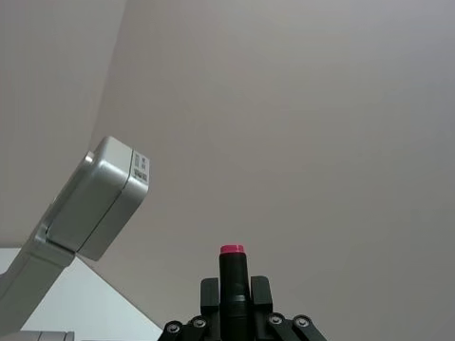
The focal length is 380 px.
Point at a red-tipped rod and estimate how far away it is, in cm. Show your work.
Pixel: (235, 295)
Endpoints: (220, 305), (251, 303)
Span in pixels = √((251 − 220)² + (305 − 303)²) = 31 px
Actual span ≈ 1.2 cm
Distance = focal length × actual span ÷ span in pixels = 380 × 1.2 ÷ 31 = 14.7 cm
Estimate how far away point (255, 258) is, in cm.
51.4
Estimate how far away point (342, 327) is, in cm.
42.1
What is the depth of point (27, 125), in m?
0.720
